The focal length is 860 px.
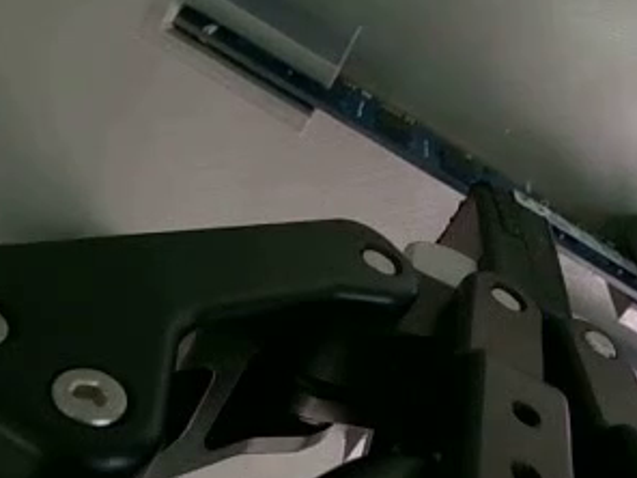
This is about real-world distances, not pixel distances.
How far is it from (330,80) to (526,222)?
0.044m

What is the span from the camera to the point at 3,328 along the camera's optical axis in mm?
83

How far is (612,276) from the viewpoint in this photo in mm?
170

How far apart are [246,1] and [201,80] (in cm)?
3.0

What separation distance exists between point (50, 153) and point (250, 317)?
11.6 centimetres

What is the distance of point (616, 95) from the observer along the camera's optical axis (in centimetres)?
17.6

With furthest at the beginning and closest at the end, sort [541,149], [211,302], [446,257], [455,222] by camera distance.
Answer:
[541,149] → [455,222] → [446,257] → [211,302]

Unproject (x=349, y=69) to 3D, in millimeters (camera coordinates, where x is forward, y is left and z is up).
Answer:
(183, -7, 35)

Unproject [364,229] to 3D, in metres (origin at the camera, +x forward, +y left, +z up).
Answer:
(0.125, -0.007, 0.001)

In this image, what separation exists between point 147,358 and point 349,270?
3.6 cm

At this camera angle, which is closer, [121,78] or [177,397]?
[177,397]

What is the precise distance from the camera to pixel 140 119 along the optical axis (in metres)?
0.194

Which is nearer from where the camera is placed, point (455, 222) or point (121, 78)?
point (455, 222)

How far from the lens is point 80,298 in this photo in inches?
3.55

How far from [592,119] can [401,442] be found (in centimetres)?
10.1

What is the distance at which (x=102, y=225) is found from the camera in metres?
0.208

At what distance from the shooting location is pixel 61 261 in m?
0.095

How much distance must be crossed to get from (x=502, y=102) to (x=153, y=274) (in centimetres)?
10.6

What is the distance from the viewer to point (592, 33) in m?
0.172

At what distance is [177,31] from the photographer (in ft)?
0.527

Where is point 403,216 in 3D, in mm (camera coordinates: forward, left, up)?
(195, -20, 5)

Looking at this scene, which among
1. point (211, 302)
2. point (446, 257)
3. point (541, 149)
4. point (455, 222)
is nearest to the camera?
point (211, 302)
